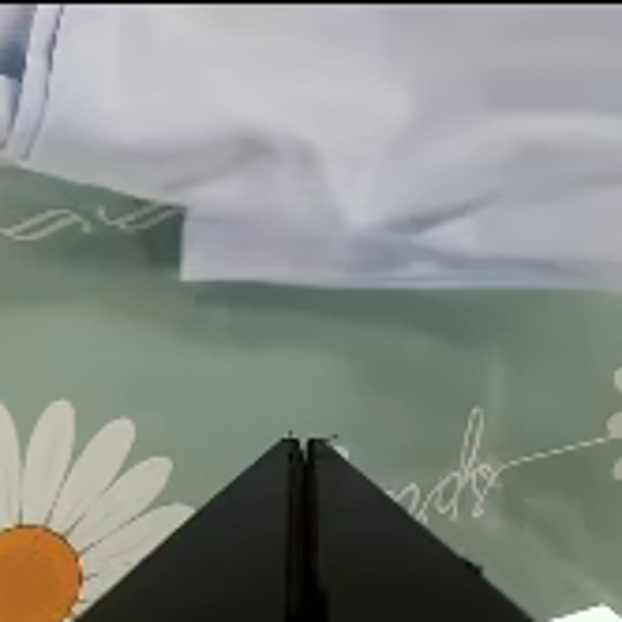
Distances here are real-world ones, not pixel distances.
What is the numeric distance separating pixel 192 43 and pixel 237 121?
29 mm

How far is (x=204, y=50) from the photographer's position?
304 mm

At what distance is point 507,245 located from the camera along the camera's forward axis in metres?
0.360

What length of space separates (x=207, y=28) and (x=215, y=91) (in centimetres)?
2.1

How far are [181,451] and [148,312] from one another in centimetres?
4.9

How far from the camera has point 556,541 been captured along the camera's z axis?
38.3 centimetres

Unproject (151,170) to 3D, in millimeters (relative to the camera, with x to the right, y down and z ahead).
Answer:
(-53, -46, 299)

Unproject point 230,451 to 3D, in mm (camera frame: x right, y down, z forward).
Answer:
(-28, 49, 316)

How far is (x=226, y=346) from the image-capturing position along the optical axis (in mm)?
314

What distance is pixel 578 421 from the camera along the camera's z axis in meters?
0.386

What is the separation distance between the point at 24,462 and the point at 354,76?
17.6 cm

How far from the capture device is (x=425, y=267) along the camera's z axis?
13.66 inches

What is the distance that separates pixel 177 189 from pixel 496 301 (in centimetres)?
14.0

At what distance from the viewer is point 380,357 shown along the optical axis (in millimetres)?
342

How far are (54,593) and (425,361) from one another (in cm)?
15.9

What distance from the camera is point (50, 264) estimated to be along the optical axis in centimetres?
28.7

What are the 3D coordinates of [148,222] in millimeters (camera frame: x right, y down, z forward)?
(-54, -29, 301)

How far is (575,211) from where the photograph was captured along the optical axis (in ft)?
1.231
